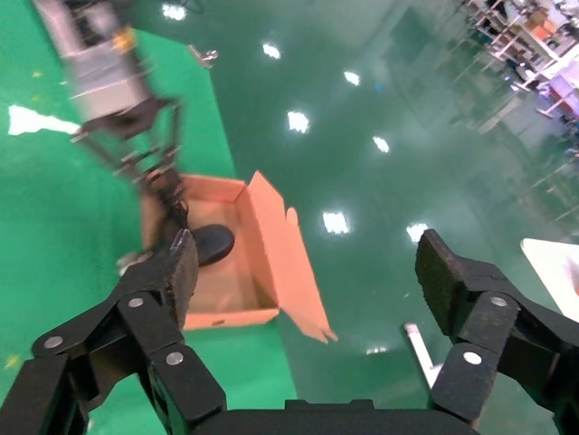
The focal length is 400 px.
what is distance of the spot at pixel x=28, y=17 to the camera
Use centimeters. about 67.2 centimeters
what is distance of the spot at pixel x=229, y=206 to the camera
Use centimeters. about 67.0 centimeters
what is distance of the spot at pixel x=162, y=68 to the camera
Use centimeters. about 82.3 centimeters
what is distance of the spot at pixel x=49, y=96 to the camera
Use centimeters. about 61.0 centimeters
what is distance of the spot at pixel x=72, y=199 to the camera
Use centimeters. about 54.1 centimeters
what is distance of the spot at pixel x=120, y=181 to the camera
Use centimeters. about 60.0 centimeters
